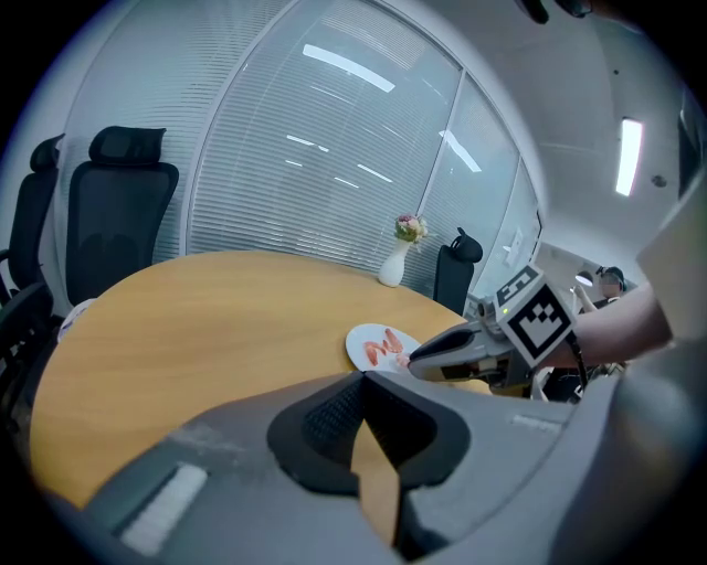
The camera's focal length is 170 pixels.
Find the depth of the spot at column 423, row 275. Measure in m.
Approx. 1.075 meters.
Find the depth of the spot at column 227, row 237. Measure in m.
Approx. 0.590 meters.
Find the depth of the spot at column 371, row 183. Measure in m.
Approx. 0.727 meters.
